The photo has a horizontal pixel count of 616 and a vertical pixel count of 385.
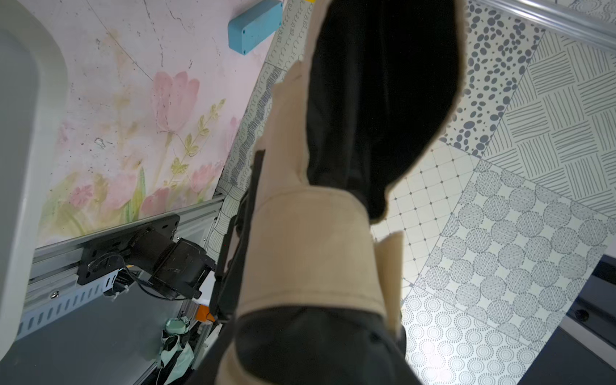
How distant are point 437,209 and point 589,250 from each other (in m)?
0.350

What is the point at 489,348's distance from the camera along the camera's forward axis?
0.667 meters

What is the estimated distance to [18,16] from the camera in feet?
0.320

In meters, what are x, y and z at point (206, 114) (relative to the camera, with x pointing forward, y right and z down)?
(0.489, -0.208, -0.150)

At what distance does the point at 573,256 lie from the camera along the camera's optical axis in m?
0.612

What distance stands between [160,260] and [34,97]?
345 millimetres

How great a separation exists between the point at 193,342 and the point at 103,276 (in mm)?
508

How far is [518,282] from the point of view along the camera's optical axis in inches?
25.12

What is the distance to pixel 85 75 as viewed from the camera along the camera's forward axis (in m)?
0.257

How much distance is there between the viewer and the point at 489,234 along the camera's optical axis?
63.8 centimetres

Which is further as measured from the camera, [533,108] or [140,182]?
[533,108]

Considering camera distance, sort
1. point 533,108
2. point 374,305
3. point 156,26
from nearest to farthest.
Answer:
point 374,305
point 156,26
point 533,108

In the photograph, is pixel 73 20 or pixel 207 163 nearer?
pixel 73 20

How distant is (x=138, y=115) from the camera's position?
0.341 metres

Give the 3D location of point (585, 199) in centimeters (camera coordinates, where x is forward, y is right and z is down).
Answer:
(59.8, 66.1, 1.5)

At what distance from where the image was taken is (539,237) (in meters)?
0.621

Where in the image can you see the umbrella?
[309,249]

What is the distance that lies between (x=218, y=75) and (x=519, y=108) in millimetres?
710
